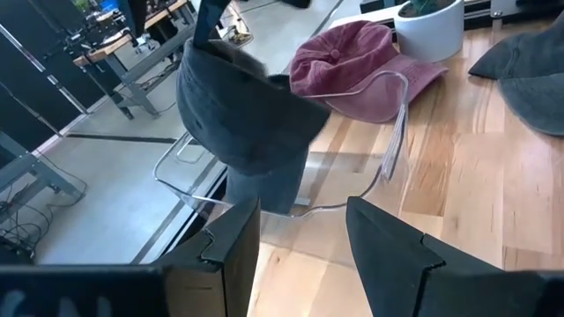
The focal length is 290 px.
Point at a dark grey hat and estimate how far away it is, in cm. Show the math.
Position in the image: (242, 109)
Edge pixels: (178, 72), (305, 150)
Size in the image = sqrt((305 - 178)^2 + (150 - 72)^2) = 149 px
Actual size: about 12.8 cm
Distance from the camera = focal length * actual size / size in the image = 290 * 12.8 / 149 = 24.9 cm
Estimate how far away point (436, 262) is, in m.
0.060
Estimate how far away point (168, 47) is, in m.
3.084
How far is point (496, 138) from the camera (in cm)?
30.1
